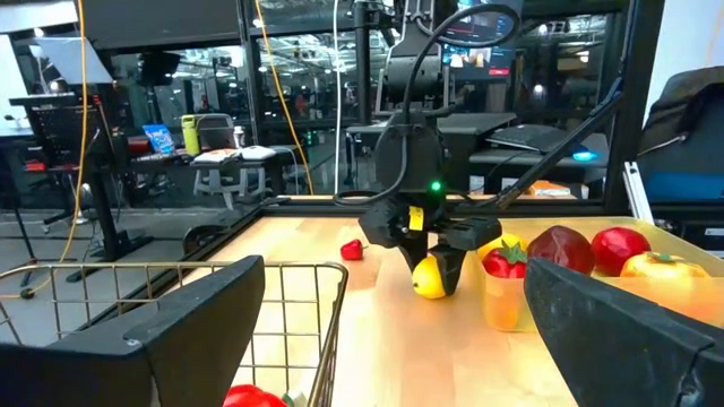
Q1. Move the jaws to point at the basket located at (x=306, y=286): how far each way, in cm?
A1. left by 9.4 / down by 22.1

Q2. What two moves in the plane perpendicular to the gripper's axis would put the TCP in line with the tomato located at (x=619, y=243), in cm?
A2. right by 25.8 / down by 11.2

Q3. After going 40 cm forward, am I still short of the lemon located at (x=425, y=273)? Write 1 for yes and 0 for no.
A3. 0

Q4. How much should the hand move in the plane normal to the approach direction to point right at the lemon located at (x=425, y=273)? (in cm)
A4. right by 6.3 / down by 17.4

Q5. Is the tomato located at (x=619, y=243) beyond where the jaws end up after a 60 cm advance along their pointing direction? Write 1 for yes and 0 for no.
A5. 0

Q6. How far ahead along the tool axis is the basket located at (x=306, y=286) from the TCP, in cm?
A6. 34.2

